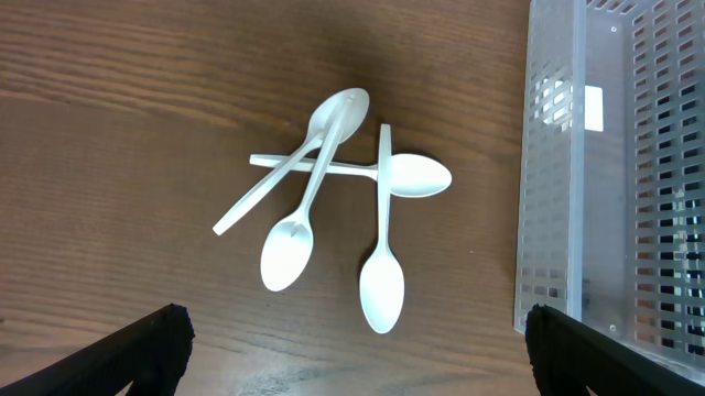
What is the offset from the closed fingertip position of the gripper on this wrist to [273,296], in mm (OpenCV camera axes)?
(-63, 45, 190)

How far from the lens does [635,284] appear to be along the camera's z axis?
30.8 centimetres

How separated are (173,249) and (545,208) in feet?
0.965

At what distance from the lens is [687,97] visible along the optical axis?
0.944 ft

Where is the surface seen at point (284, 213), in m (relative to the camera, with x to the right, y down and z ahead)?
(-0.057, 0.013, 0.296)

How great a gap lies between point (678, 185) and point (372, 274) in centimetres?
25.6

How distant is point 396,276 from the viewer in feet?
0.939

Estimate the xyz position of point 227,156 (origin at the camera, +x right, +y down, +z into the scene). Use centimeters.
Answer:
(-10.6, -3.5, 29.9)

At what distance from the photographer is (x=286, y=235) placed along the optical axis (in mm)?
282

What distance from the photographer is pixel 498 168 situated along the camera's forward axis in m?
0.322

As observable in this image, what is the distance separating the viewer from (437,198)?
1.024 ft

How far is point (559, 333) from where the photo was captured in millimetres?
81

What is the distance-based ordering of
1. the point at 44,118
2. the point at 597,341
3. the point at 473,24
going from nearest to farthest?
the point at 597,341 → the point at 44,118 → the point at 473,24

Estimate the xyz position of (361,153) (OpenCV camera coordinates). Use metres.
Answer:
(0.007, -0.039, 0.311)

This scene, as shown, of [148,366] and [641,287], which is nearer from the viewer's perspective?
[148,366]

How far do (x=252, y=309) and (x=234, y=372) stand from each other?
0.159 ft

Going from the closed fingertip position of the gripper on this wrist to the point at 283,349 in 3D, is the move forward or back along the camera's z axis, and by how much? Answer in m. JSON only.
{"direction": "forward", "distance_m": 0.184}

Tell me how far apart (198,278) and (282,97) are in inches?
6.55

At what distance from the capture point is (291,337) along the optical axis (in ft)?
0.924

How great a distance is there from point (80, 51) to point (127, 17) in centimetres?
4.8

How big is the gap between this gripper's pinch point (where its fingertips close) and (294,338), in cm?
20.7

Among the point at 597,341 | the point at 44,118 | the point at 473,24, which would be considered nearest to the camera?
the point at 597,341

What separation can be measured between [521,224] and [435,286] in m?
0.093

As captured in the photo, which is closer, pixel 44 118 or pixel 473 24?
pixel 44 118

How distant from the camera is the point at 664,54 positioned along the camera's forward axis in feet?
1.024

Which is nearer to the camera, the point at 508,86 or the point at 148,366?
the point at 148,366

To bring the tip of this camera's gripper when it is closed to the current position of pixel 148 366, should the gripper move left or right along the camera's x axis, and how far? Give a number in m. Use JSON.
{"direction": "left", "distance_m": 0.045}
